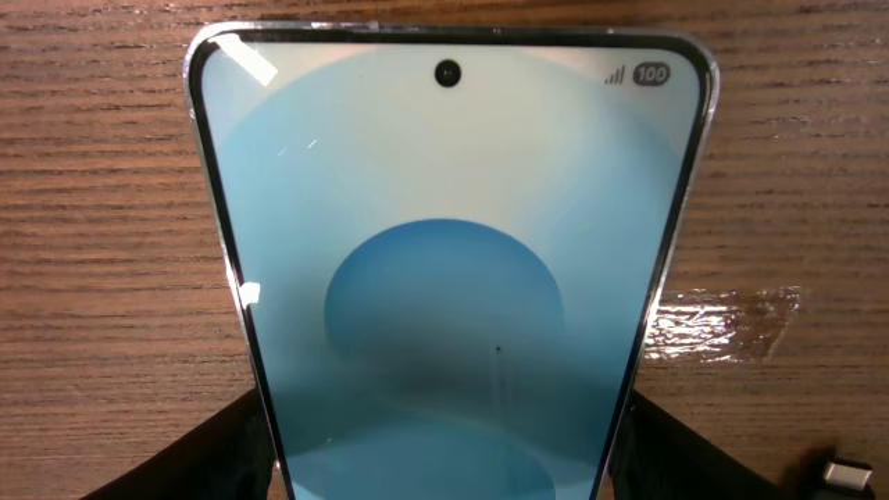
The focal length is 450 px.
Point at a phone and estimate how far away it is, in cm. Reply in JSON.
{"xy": [449, 165], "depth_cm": 6.5}
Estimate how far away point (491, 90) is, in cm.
6.1
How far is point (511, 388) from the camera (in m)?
0.08
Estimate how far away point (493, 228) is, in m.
0.07
